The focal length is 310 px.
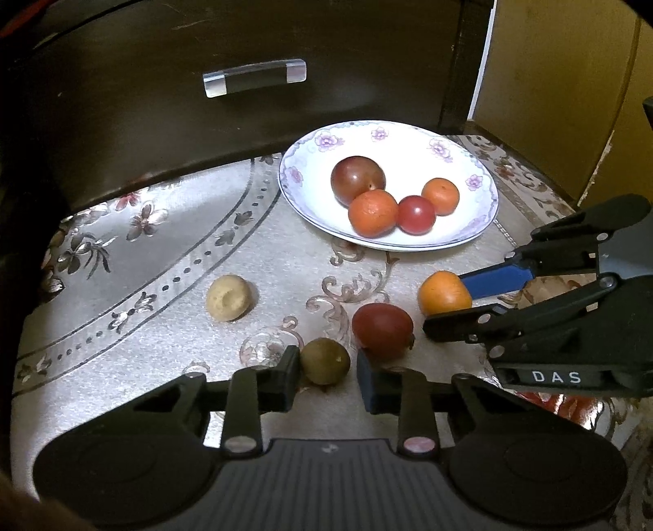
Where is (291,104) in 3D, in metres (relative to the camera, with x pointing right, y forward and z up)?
(-0.035, 0.255, 0.172)

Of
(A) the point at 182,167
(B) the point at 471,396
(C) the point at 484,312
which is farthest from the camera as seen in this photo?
(A) the point at 182,167

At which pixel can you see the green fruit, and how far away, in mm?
(325, 360), 144 mm

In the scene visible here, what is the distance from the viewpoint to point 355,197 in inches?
8.35

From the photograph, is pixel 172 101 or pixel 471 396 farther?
pixel 172 101

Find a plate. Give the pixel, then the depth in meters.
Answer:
[481, 180], 0.229 meters

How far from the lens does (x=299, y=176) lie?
23.9cm

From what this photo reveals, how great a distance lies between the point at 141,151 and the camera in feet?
0.748

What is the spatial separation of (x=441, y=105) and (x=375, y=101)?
0.094 metres

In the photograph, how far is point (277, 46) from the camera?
202 mm

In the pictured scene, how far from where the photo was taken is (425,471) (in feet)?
0.162

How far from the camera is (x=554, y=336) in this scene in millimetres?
88

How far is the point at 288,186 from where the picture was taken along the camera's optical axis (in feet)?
0.709

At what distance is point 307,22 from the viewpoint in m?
0.191

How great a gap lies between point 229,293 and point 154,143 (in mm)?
184

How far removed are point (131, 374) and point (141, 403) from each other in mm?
109

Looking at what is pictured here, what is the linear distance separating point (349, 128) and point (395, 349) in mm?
224

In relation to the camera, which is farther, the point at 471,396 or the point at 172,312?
the point at 172,312

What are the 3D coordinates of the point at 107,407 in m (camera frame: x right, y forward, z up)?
(-0.133, 0.136, -0.074)

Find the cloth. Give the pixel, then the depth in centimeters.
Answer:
[163, 253], 21.1 centimeters
